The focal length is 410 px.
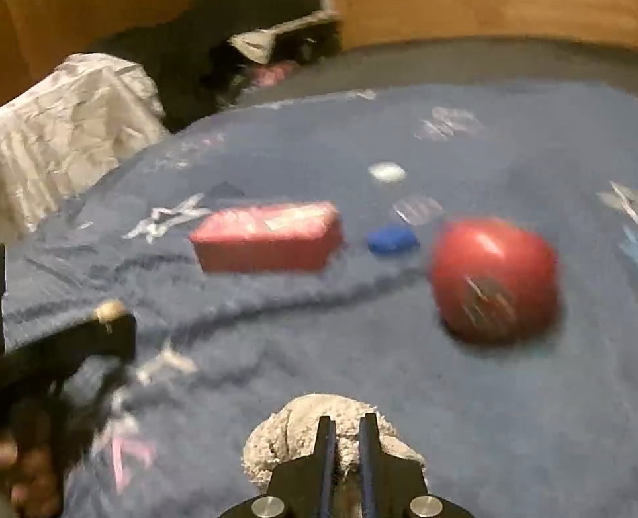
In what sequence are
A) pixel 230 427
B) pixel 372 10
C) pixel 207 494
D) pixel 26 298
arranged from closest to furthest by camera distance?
pixel 207 494
pixel 230 427
pixel 26 298
pixel 372 10

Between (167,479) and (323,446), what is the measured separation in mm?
176

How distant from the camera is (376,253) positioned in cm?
36.7

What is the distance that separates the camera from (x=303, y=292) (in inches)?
13.74

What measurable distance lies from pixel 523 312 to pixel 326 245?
0.648 ft

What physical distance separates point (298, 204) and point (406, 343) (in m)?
0.297

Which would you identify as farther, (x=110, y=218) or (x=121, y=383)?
(x=110, y=218)

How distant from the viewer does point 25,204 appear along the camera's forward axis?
4.120 ft

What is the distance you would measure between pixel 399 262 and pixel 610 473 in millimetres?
243

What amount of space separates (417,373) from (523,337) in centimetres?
7.5

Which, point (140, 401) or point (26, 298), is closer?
point (140, 401)

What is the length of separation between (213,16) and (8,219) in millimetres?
1472

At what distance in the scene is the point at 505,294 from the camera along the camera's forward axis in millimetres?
217

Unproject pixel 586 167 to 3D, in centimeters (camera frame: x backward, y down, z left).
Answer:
(-41.6, -12.7, -32.6)

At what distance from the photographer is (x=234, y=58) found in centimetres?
189.3

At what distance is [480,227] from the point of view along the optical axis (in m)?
0.250

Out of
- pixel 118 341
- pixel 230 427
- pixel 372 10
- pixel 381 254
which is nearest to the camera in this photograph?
pixel 230 427

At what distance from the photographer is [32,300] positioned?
52.2 cm

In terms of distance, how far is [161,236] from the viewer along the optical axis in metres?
0.551

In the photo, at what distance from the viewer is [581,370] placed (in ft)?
0.660

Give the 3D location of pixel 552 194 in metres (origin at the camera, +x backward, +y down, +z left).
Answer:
(-0.377, -0.076, -0.245)

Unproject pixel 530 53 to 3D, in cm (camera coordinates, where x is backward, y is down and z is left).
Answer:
(-120.6, -79.0, -74.3)

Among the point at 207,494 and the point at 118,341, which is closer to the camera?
the point at 207,494
